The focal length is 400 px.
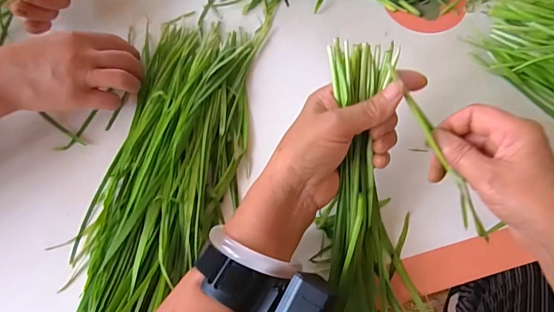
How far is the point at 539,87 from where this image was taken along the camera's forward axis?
1.285ft

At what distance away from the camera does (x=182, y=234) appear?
13.77 inches

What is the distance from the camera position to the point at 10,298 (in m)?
0.364

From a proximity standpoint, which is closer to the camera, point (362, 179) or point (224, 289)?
point (224, 289)

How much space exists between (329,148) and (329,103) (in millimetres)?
41

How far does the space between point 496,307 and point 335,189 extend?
1.336 feet

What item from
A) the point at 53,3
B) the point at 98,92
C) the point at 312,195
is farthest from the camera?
the point at 53,3

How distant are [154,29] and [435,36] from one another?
320 millimetres

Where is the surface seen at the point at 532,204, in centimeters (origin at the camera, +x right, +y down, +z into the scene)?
(17.0, 3.2, 25.0)

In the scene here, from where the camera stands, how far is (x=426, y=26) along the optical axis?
0.448 meters

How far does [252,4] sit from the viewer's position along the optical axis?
485mm

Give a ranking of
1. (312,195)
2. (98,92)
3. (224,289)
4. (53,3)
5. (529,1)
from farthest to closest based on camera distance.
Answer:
(53,3) → (98,92) → (529,1) → (312,195) → (224,289)

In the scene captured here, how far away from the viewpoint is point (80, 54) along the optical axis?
0.370 metres

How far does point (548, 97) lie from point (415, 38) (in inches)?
5.91

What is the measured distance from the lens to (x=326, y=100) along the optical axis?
30.8cm

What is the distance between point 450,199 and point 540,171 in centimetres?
11.2

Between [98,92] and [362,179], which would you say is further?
[98,92]

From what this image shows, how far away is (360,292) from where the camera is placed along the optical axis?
0.323m

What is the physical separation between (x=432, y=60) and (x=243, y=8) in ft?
0.746

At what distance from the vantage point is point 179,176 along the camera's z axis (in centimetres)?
36.5

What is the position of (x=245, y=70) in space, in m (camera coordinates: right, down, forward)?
(-0.032, -0.090, 0.436)

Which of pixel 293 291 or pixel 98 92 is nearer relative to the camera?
pixel 293 291

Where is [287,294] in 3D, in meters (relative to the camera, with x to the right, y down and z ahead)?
(0.008, 0.098, 0.272)
